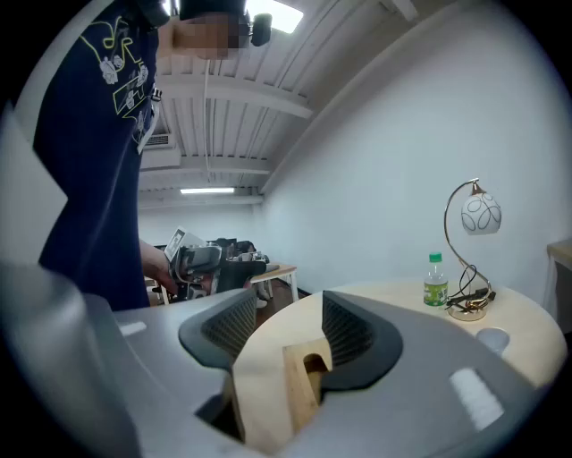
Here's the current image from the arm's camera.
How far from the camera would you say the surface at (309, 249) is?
1.89 m
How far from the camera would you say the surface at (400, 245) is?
0.91 m
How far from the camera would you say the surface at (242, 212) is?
3.40 m
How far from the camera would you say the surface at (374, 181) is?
1.07 m
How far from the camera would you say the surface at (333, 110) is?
1.29 m
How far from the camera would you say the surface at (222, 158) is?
2.25 m
